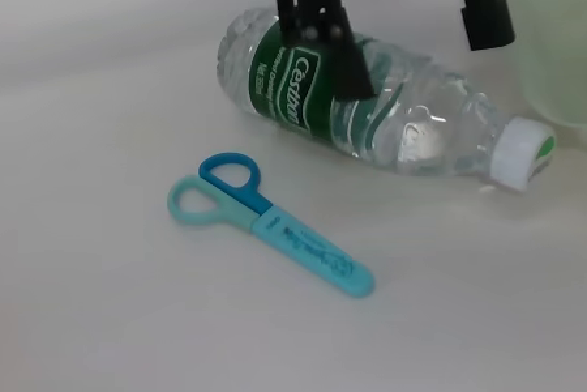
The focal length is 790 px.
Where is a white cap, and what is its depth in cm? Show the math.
Position in the image: (525, 144)
Edge pixels: (508, 187), (535, 122)
Apparent span = √((535 - 508)² + (187 - 122)²) = 70 px
Real span ≈ 3.1 cm
Distance = focal length · real span / apparent span = 790 · 3.1 / 70 = 35.0 cm
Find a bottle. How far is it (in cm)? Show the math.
Position in the image: (427, 124)
Edge pixels: (220, 48), (548, 162)
Apparent span = √((548 - 220)² + (162 - 48)²) = 347 px
Real span ≈ 17.8 cm
Distance = focal length · real span / apparent span = 790 · 17.8 / 347 = 40.5 cm
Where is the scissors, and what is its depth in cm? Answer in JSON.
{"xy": [244, 208], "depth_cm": 39.8}
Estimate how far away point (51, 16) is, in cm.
57.1
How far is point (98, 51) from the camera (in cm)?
52.9
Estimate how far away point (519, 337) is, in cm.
32.9
